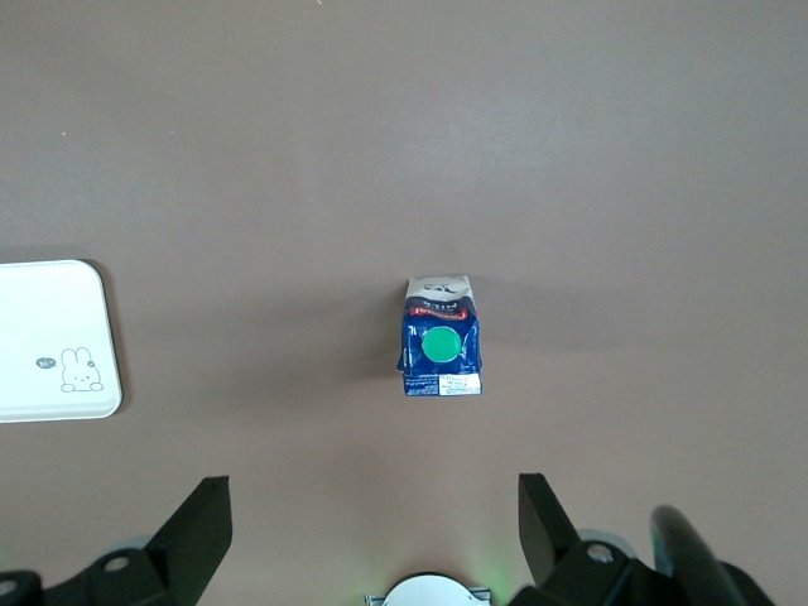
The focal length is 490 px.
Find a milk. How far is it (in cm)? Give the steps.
Location: (439, 351)
Endpoints: (402, 337), (477, 335)
Apparent span = √((477 − 402)² + (337 − 335)²) = 75 px
Physical span ≈ 6.9 cm
Distance = focal length × physical span / apparent span = 490 × 6.9 / 75 = 45.1 cm
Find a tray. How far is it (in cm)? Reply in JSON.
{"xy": [51, 341], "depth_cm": 66.2}
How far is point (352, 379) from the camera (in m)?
0.664
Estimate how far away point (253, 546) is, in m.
0.722
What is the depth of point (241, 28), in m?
0.577
